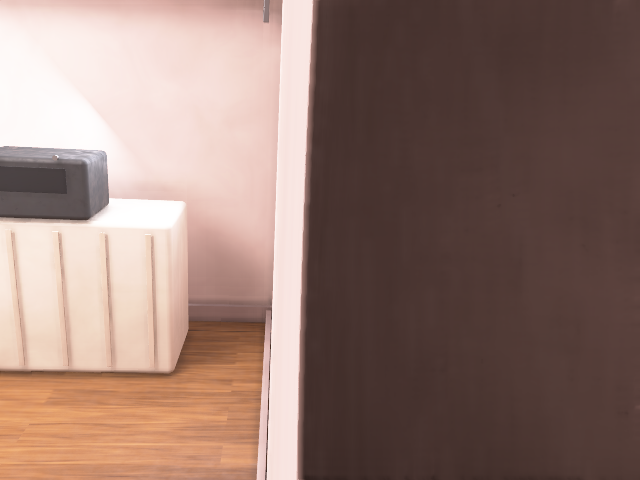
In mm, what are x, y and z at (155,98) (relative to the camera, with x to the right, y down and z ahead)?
(-900, -774, 3088)

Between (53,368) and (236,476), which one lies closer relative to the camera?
(236,476)

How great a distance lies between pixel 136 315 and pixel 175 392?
1.344 ft

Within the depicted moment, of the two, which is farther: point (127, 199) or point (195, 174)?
point (195, 174)

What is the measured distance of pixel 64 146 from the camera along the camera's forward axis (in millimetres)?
3128

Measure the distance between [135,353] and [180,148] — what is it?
3.786 ft

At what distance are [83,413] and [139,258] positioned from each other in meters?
0.715

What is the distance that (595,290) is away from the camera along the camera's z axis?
0.142 m

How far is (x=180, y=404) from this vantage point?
2.566 meters

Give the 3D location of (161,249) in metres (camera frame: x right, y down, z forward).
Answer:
(-0.734, 0.044, 2.612)

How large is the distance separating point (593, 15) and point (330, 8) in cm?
86.9

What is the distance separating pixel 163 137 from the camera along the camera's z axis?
315.0cm

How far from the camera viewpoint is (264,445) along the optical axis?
2162 millimetres

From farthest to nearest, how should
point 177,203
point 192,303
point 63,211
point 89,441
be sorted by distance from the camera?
point 192,303 > point 177,203 > point 63,211 > point 89,441

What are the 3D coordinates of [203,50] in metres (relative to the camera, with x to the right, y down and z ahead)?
(-0.626, -1.019, 3.034)

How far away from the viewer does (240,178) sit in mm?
3245

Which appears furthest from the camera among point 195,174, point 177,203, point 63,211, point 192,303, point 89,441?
point 192,303

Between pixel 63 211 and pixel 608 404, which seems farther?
pixel 63 211

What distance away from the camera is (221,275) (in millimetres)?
3405

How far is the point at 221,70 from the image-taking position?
3070 mm

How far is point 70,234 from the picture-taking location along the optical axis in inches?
100.91

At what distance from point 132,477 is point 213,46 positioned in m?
2.141

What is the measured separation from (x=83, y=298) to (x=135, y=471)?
0.898 m
